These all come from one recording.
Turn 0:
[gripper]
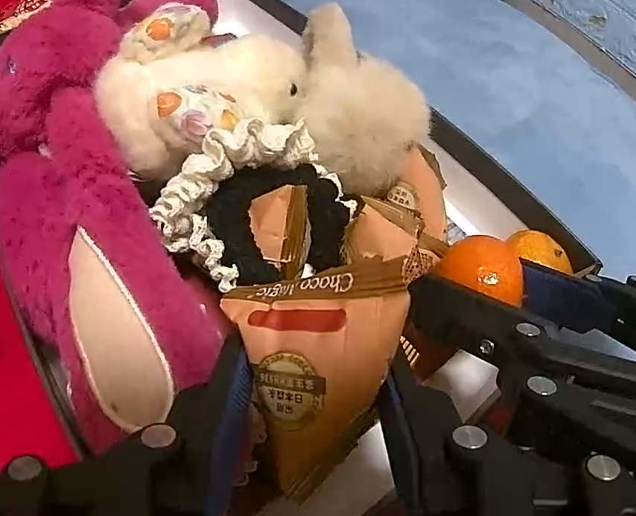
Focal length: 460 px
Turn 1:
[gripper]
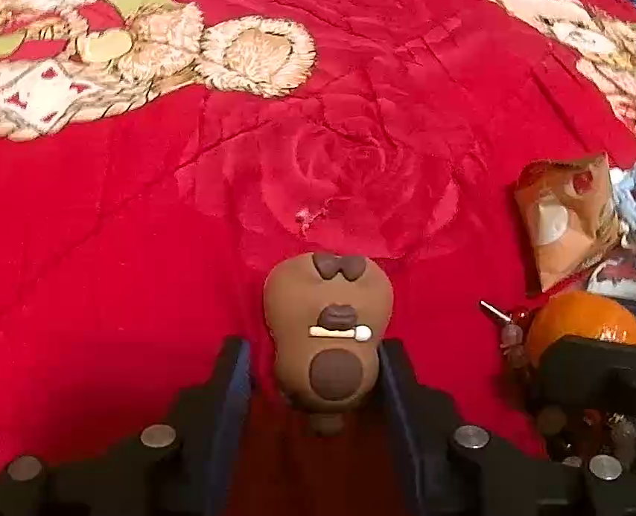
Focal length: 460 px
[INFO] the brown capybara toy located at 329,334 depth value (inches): 4.3
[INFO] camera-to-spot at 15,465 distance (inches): 2.5
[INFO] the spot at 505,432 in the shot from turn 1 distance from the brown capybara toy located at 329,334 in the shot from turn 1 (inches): 2.4
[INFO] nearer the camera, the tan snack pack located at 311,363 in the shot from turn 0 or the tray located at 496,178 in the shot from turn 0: tan snack pack
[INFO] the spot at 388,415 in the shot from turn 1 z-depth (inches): 3.8
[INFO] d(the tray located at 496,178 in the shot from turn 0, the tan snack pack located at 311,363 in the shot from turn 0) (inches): 6.2
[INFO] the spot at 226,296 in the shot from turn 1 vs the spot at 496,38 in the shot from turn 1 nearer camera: spot at 226,296 in the shot from turn 1
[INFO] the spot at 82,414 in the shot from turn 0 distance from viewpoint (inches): 4.1
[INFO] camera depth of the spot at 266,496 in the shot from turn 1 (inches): 3.9
